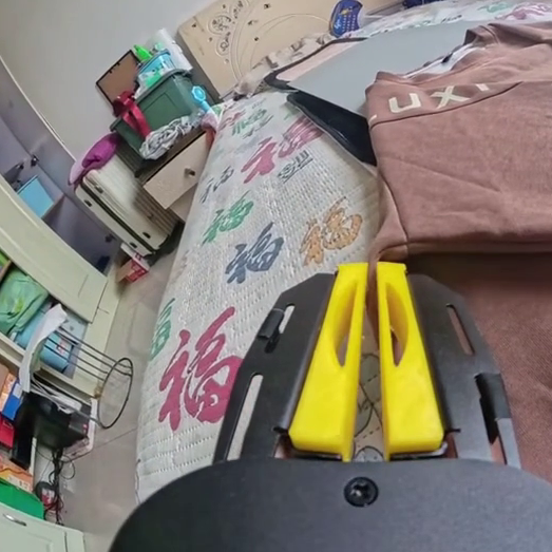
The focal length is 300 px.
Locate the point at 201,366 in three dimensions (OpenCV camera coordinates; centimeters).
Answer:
(-7.6, 8.7, 28.7)

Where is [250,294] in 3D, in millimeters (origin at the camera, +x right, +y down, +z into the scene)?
(-26, 19, 306)

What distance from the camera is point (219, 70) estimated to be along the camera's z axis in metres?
1.721

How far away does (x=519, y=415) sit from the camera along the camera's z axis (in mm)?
101

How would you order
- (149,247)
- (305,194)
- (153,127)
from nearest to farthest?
(305,194), (153,127), (149,247)

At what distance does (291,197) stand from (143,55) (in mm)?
1926

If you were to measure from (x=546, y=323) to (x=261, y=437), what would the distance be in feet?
0.493

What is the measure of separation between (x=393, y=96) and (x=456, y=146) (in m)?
0.150

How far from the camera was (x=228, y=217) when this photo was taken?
1.587ft

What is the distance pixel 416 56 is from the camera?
0.458 metres

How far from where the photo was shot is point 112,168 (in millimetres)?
1777

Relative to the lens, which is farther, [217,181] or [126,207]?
[126,207]

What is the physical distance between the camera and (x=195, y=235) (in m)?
0.543

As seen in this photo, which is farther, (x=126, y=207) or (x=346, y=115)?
(x=126, y=207)

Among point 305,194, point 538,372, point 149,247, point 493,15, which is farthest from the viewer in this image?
point 149,247

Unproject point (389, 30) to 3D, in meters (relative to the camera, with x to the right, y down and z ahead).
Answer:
(0.390, -1.019, 0.896)

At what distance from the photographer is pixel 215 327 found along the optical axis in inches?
12.19

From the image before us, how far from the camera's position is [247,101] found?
1350 mm

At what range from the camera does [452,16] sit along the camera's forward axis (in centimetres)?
62.8

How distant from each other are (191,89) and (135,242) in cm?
108.3

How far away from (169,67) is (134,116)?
36.4 cm

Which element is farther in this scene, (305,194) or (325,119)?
(325,119)

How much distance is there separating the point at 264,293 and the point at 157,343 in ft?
0.593
